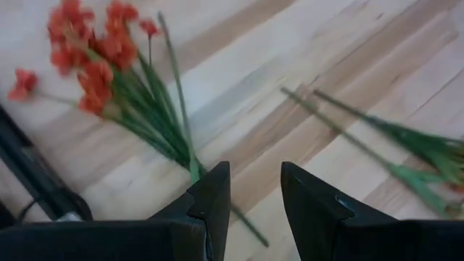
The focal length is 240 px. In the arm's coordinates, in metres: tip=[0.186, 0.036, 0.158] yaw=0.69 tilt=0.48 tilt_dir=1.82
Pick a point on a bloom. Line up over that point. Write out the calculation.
Bloom: at (26, 77)
Where the gripper would land: (212, 160)
Offset right in the image ~ -0.192 m
Offset up in the image ~ 0.086 m
Image right, in the arm's axes = (cos(yaw), sin(yaw)) = (cos(0.69), sin(0.69)) = (0.771, 0.637)
Image up, in the arm's axes = (-sin(yaw), cos(yaw)) = (-0.637, 0.771)
Move = offset right * image right + offset up * image up = -0.192 * (0.771, 0.637) + 0.086 * (-0.637, 0.771) = (-0.203, -0.056) m
Target = tip + move = (0.186, 0.036) + (-0.203, -0.056) = (-0.017, -0.020) m
Distance to move = sqrt((-0.203)**2 + (-0.056)**2) = 0.211 m
Lined up before moving (within 0.02 m)? 0.211 >= 0.02, so no
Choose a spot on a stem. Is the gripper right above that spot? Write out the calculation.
Stem: at (193, 164)
Where the gripper would land: (212, 160)
Offset right in the image ~ -0.022 m
Offset up in the image ~ -0.004 m
Image right, in the arm's axes = (cos(yaw), sin(yaw)) = (cos(0.69), sin(0.69)) = (0.771, 0.637)
Image up, in the arm's axes = (-sin(yaw), cos(yaw)) = (-0.637, 0.771)
Move = offset right * image right + offset up * image up = -0.022 * (0.771, 0.637) + (-0.004) * (-0.637, 0.771) = (-0.014, -0.017) m
Target = tip + move = (0.186, 0.036) + (-0.014, -0.017) = (0.172, 0.019) m
Distance to move = sqrt((-0.014)**2 + (-0.017)**2) = 0.022 m
Lined up (within 0.02 m)? 0.022 >= 0.02, so no
